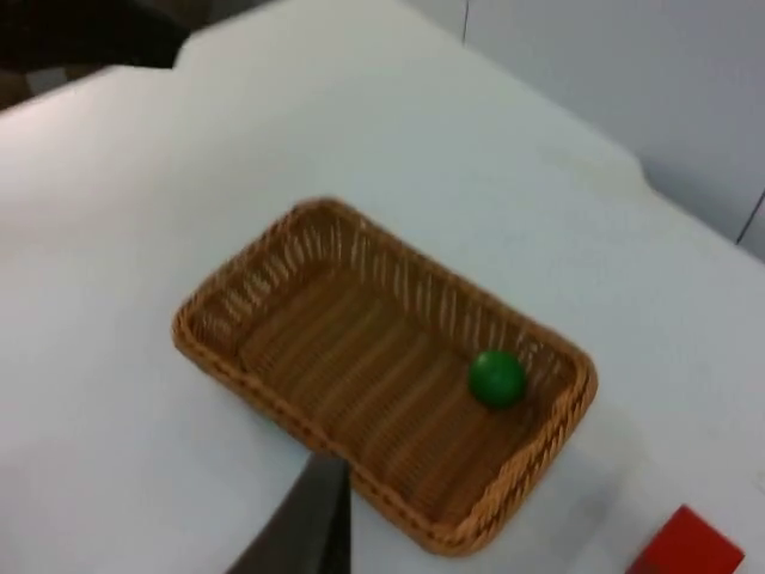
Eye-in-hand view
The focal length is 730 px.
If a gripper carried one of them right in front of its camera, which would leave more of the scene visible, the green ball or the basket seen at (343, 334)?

The green ball

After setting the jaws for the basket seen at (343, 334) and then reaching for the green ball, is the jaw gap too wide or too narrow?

Too wide

